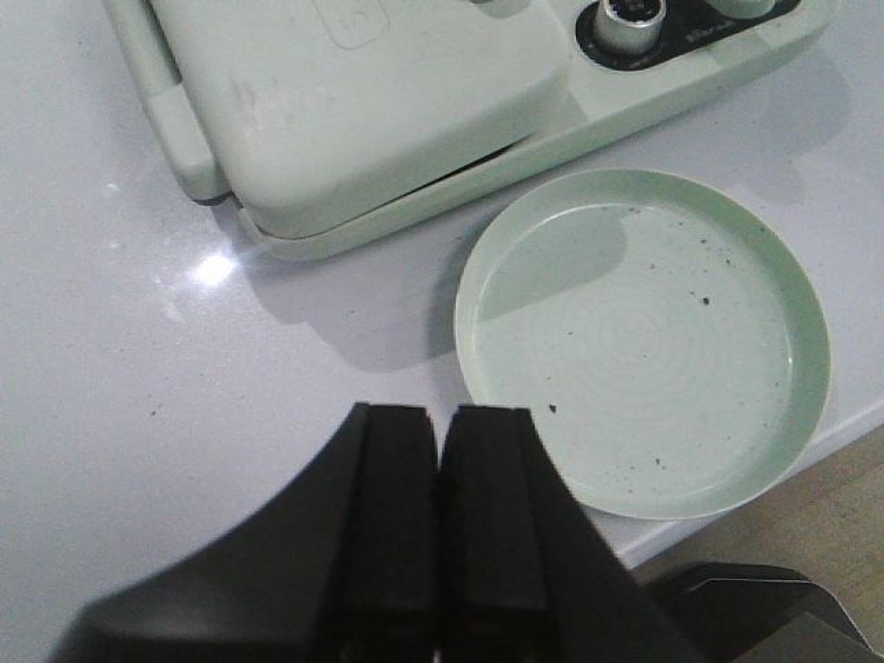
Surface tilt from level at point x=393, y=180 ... 85°
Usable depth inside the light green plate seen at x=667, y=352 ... 14 mm
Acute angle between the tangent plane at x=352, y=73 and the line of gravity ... 83°
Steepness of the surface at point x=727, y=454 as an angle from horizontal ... 1°
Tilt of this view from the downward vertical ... 20°
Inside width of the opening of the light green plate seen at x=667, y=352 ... 172 mm
